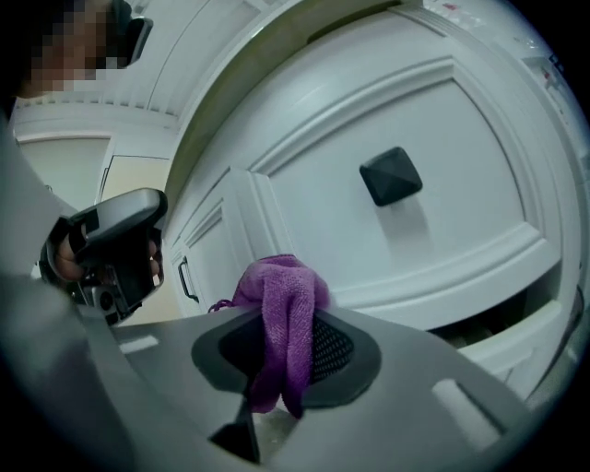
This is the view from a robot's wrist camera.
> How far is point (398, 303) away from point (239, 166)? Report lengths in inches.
Approximately 7.9 inches.
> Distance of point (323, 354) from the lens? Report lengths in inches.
Somewhere near 2.8 inches.
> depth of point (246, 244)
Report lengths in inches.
5.9 inches, roughly.
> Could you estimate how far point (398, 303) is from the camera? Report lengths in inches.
The camera is 3.2 inches from point (398, 303).
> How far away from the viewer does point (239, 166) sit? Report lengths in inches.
Point (239, 166) sits about 5.8 inches away.
